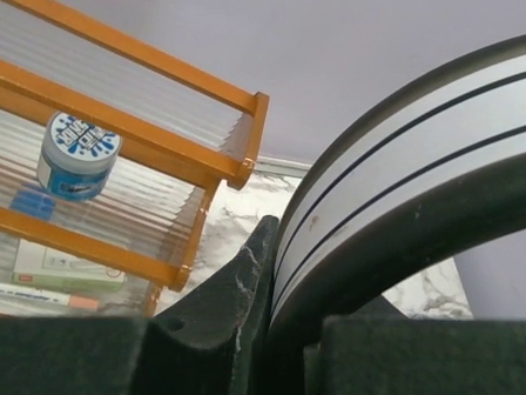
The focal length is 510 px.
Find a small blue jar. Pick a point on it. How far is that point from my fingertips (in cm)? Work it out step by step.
Where the fingertips would meet: pixel (296, 228), depth ≈ 14.9 cm
Small blue jar: pixel (80, 148), depth ≈ 44.8 cm
Ahead = object depth - fingertip depth = 44.8 - 14.9 = 29.9 cm
Right of the fingertips ≈ -20.7 cm
Down from the fingertips ≈ -3.2 cm
Total distance = √(ahead² + right² + down²) = √(29.9² + (-20.7)² + (-3.2)²) = 36.5 cm
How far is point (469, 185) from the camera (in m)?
0.063
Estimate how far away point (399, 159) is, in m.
0.076
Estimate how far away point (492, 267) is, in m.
0.939
